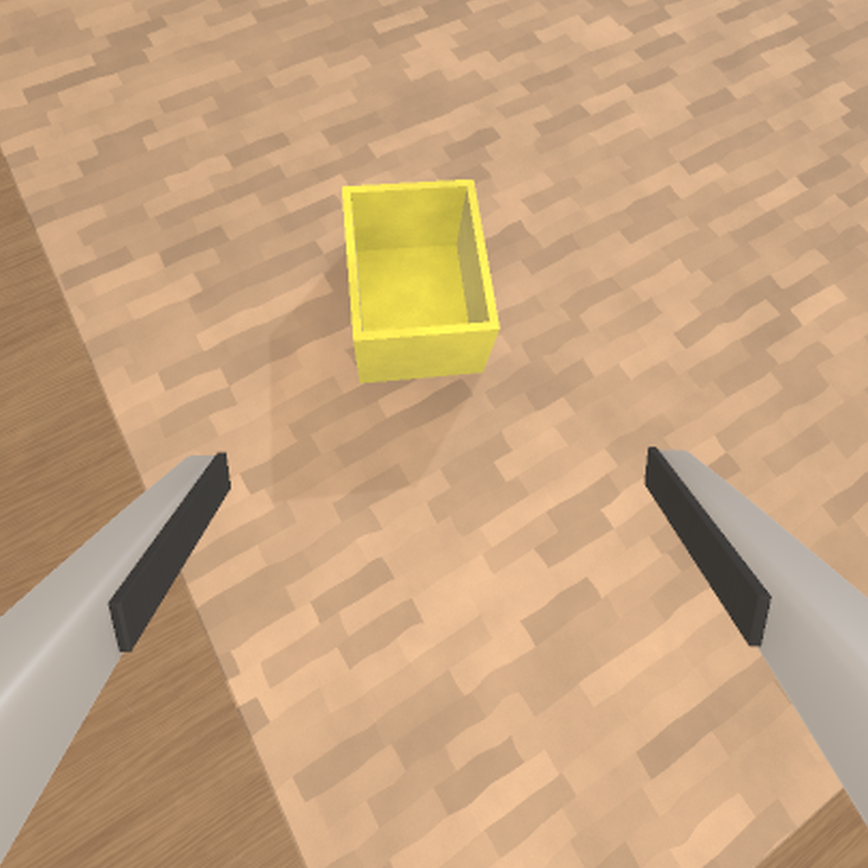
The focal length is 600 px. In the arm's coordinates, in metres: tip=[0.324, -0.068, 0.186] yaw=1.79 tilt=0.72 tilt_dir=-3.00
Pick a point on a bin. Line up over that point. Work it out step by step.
Bin: at (417, 281)
Going straight down, the gripper lands at: (405, 564)
Error right in the picture ≈ 0.007 m
Error up in the picture ≈ 0.190 m
Picture right, in the arm's axes = (cos(yaw), sin(yaw)) = (cos(1.79), sin(1.79)) = (-0.217, 0.976)
Picture up, in the arm's axes = (-sin(yaw), cos(yaw)) = (-0.976, -0.217)
Move = error right * picture right + error up * picture up = 0.007 * (-0.217, 0.976) + 0.190 * (-0.976, -0.217) = (-0.187, -0.034) m
Target = tip + move = (0.324, -0.068) + (-0.187, -0.034) = (0.137, -0.102) m
Length of the move = sqrt((-0.187)^2 + (-0.034)^2) = 0.190 m
Already lined up (within 0.02 m)? 0.190 >= 0.02, so no
